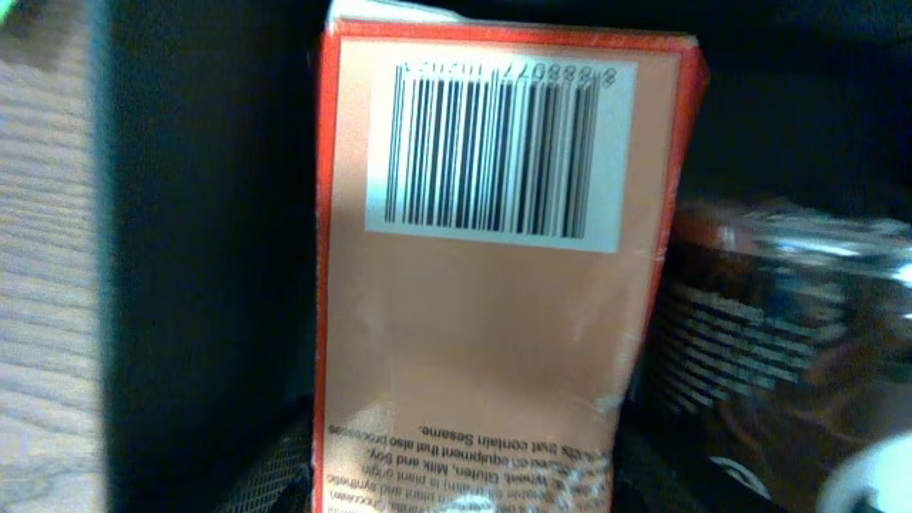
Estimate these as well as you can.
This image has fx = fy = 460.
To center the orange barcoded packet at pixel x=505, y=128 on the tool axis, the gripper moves 0.01 m right and 0.06 m up.
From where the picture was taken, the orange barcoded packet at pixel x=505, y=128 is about 0.07 m away.
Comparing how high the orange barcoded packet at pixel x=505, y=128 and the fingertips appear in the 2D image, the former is higher.
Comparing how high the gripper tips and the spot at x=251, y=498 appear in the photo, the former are higher.
